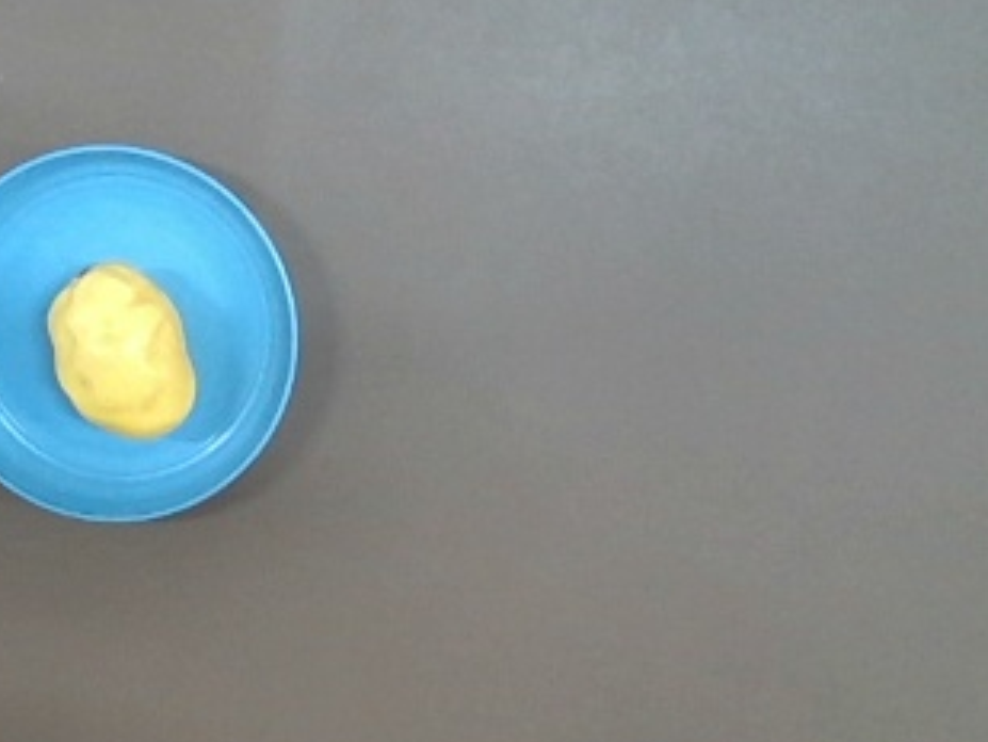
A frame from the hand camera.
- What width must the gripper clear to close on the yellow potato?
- 6.4 cm
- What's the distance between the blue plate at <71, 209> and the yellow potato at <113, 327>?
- 7.8 cm
